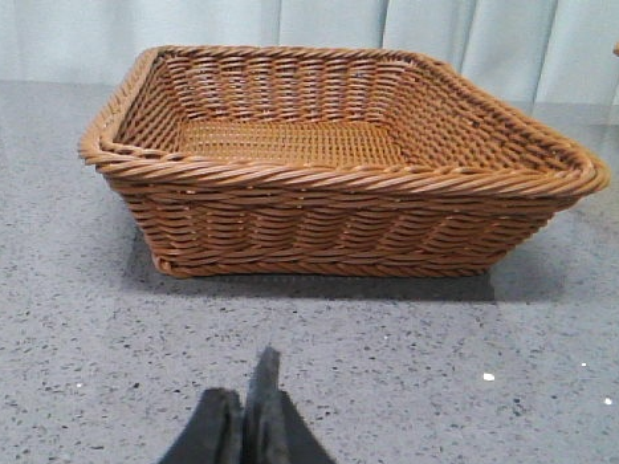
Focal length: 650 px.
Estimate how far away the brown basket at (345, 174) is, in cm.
29.2
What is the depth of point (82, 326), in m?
0.279
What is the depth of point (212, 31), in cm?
72.5
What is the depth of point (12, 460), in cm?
20.8
